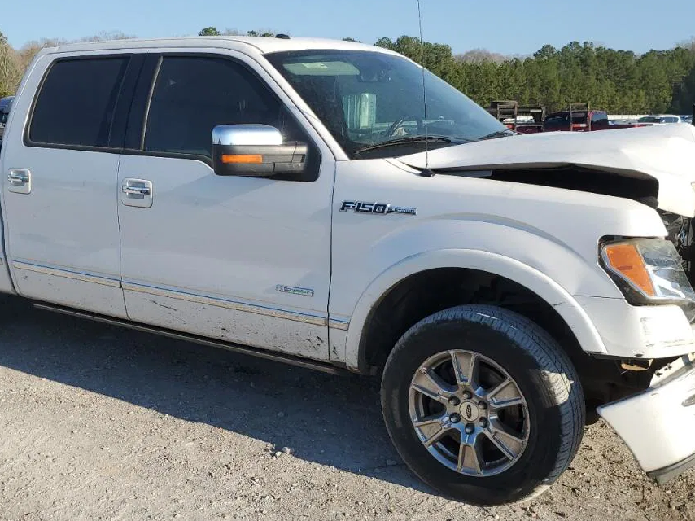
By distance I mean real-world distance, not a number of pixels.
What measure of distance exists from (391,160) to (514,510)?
1.62 m

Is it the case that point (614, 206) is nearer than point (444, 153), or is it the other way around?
point (614, 206)

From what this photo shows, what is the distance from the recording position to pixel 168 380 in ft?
16.5

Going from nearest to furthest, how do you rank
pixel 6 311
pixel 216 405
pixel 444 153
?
pixel 444 153
pixel 216 405
pixel 6 311

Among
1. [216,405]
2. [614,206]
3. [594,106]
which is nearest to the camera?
[614,206]

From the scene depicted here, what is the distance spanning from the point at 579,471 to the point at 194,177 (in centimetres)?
233

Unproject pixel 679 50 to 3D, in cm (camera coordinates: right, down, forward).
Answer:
(2871, -1816, 7389)

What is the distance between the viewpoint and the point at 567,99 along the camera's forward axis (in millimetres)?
52614

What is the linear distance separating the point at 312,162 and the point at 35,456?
195 cm

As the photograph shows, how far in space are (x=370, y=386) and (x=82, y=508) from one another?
201 centimetres

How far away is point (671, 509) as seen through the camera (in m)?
3.52

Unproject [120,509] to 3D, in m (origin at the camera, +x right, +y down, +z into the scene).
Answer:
(-0.96, 1.05, 3.48)

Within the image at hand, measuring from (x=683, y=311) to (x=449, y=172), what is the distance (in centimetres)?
112

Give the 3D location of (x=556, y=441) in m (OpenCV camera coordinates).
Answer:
(0.82, 0.71, 3.29)

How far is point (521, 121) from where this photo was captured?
29.8 ft

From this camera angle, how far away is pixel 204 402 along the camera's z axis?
4.67 metres

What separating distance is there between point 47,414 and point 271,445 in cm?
132

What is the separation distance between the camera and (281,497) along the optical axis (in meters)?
3.60

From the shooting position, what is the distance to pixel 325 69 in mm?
4368

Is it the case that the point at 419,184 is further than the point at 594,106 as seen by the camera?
No

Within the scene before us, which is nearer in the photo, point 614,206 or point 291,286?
point 614,206

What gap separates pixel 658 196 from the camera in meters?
3.26

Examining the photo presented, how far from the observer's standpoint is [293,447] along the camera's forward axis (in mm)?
4113
